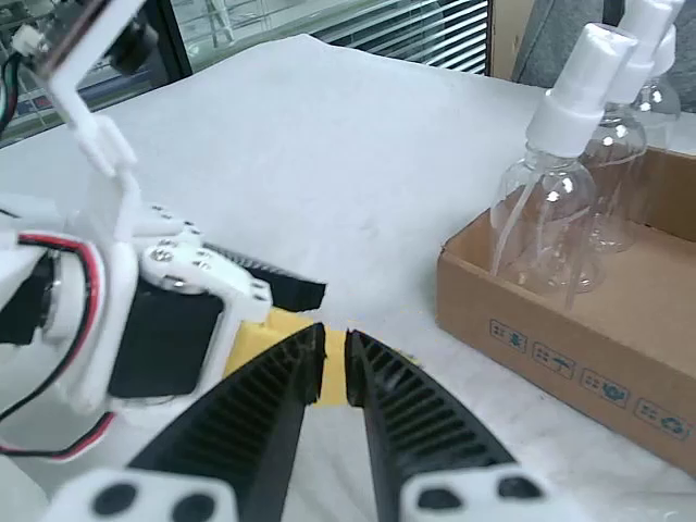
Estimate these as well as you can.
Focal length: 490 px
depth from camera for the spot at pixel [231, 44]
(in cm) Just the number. 73.1
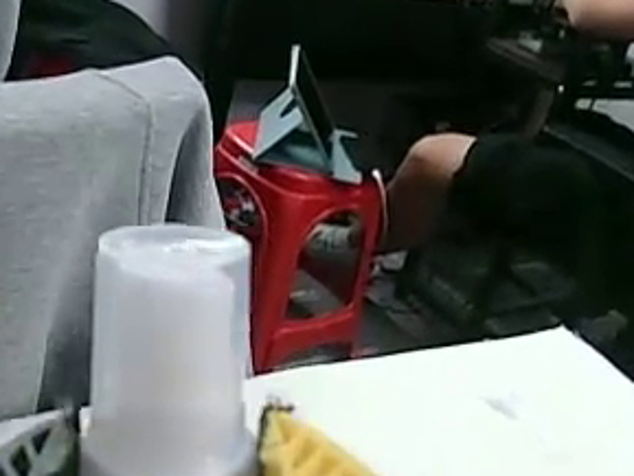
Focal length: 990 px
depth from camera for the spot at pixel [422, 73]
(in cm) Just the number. 276.3
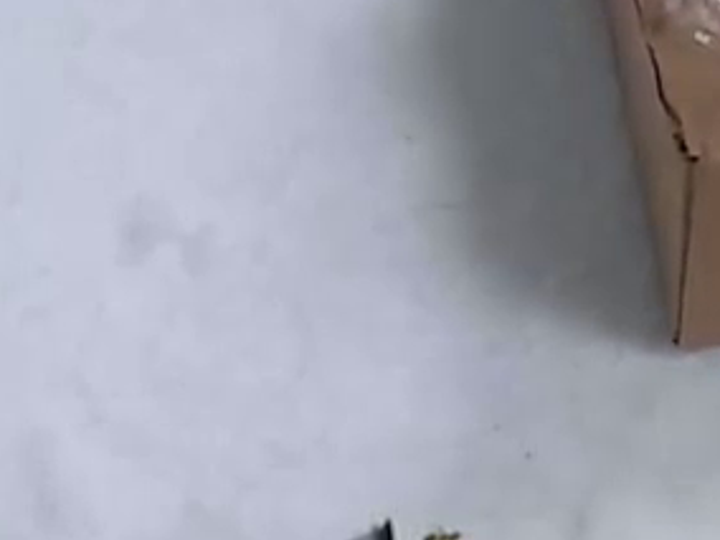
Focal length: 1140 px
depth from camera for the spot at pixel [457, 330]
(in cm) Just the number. 20.5
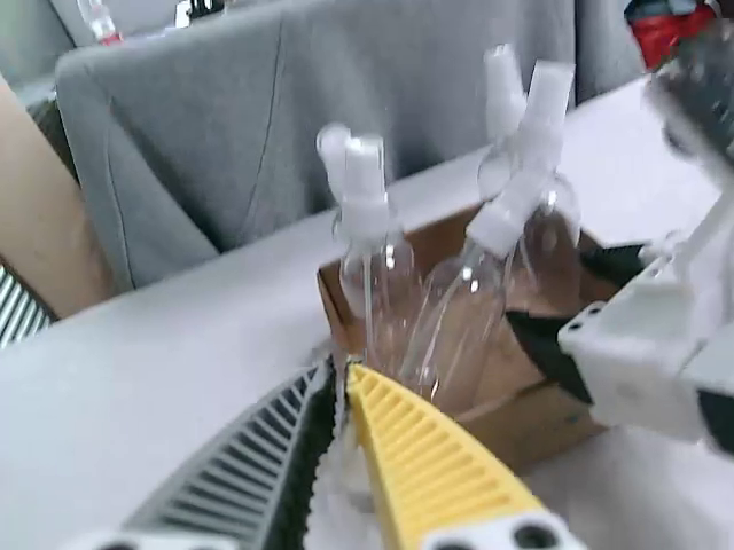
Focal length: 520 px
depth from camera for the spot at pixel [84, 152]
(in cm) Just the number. 47.6
